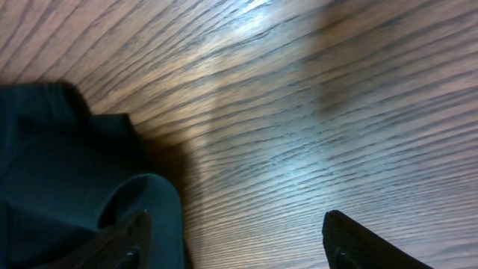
Operator: Is the gripper pointing at the dark fabric located at (78, 180) tightly enough, meaning within 0.043 m?
Robot: nope
Operator: How far forward, along the gripper's axis, is the dark fabric located at (78, 180) from the tips of the jaws? Report lengths in metres.
Robot: about 0.036 m
